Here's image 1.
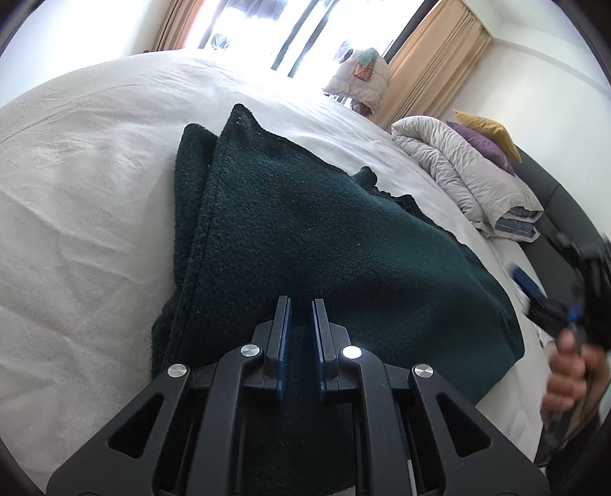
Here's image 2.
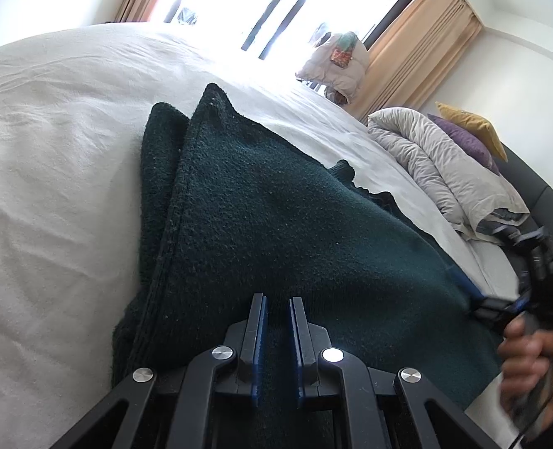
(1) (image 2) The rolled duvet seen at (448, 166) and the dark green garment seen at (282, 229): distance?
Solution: ~1201 millimeters
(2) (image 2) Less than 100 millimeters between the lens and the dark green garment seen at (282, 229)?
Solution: no
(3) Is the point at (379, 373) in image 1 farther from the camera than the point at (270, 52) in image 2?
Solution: no
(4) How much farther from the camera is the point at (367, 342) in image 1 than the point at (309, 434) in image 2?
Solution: 47 millimeters
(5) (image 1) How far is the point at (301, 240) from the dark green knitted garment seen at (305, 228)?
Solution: ~12 millimeters
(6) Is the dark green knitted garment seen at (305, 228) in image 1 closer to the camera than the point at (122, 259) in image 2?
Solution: no
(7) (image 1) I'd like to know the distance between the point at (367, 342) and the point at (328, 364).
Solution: ~67 millimeters
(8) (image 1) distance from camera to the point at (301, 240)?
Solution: ~153 millimeters
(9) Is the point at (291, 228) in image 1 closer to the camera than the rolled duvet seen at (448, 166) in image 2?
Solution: yes
